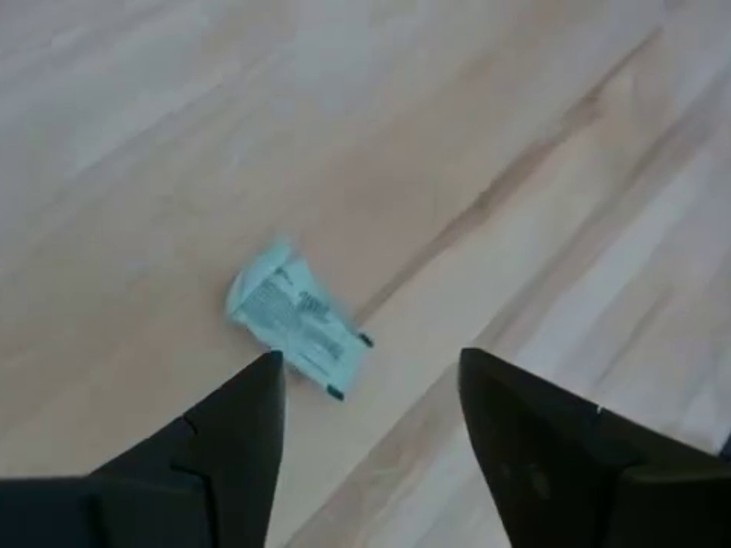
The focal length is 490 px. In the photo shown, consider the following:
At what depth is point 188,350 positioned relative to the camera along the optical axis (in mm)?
157

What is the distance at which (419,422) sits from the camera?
0.20 meters

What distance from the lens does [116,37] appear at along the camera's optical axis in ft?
0.47

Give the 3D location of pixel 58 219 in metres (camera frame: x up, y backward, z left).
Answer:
(0.016, -0.138, 0.091)

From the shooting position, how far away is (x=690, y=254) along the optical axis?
0.975 feet

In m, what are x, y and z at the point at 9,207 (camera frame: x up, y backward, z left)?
(0.019, -0.131, 0.101)

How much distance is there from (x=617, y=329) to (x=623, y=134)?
0.330ft

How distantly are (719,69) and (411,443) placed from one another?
0.938 ft

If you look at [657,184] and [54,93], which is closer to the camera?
[54,93]

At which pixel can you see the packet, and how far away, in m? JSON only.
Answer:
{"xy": [296, 317], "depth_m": 0.175}

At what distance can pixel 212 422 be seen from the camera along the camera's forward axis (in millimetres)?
70

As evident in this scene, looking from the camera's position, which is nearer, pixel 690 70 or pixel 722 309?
pixel 690 70

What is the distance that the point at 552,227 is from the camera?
0.788 feet

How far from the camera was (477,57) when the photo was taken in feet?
0.71

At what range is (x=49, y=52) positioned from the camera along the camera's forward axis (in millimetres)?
135

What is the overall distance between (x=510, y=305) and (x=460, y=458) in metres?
0.07

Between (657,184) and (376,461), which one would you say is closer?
(376,461)

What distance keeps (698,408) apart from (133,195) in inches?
12.90
